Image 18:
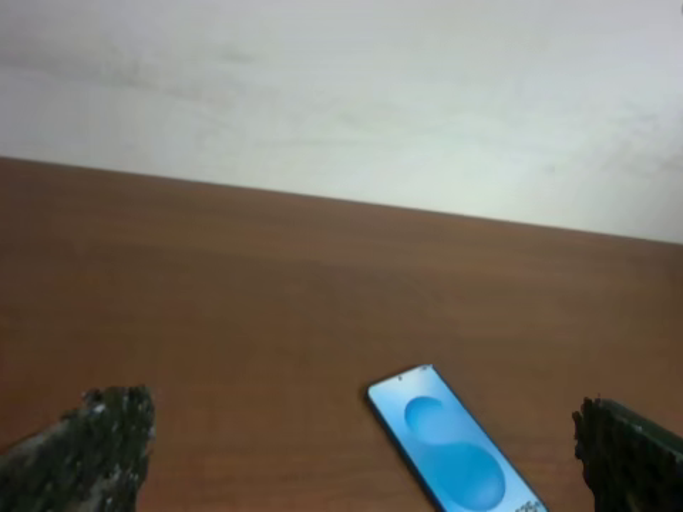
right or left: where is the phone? Right.
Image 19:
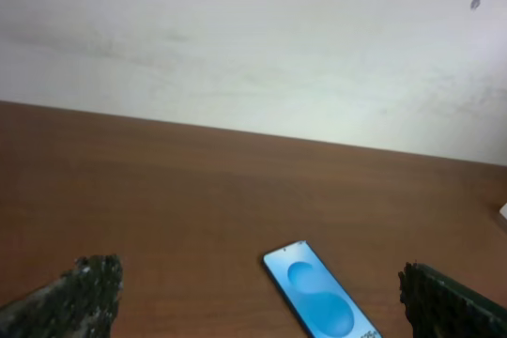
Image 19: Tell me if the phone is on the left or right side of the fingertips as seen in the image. Right.
